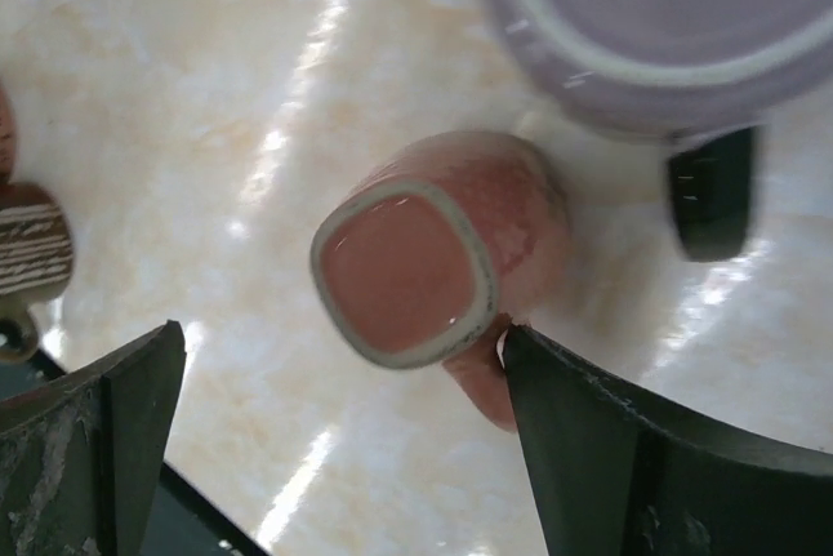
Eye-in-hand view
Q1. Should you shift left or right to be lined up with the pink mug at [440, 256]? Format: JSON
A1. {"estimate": "right"}

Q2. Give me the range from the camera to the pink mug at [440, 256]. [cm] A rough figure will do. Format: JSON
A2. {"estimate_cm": 13}

